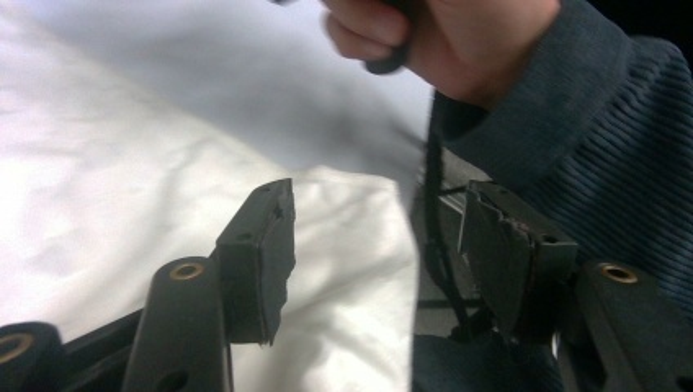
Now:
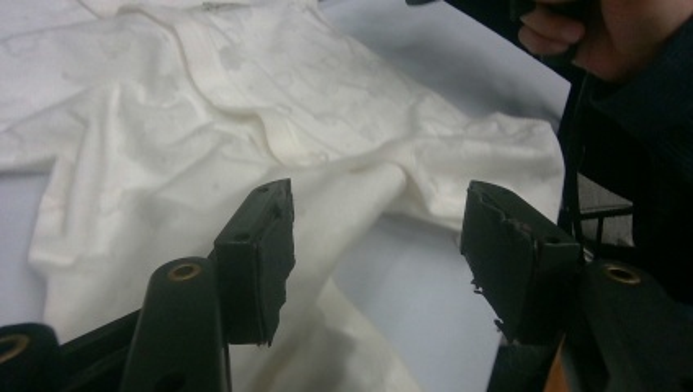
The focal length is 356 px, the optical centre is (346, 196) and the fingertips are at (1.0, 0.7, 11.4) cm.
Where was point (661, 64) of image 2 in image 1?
[519, 98]
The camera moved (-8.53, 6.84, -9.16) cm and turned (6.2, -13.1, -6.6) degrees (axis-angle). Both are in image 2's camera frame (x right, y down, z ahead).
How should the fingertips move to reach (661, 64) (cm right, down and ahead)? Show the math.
Match in image 1: (519, 98)
Lens distortion: small
With the camera's turn undone = (519, 98) rotated by (-6.2, 13.1, 6.6) degrees = (639, 155)
Parallax in y = 155 - 64 = 91 px
Pixels from centre = 155 - 196 = -41 px
Depth = (focal length × move down - pixels from centre × move ahead) / parallax = (356 × 6.84 - (-41) × (-9.16)) / 91 = (2435.04 - 375.56) / 91 = 2059.48 / 91 = 22.6 cm
Right of the camera ≈ 20.2 cm
Down from the camera ≈ -8.5 cm
From the fingertips = (right, down, depth) - fingertips = (20.2, -8.5, 22.6) - (1.0, 0.7, 11.4) = (19.2, -9.2, 11.2) cm
Would the fingertips close on that exact spot? no
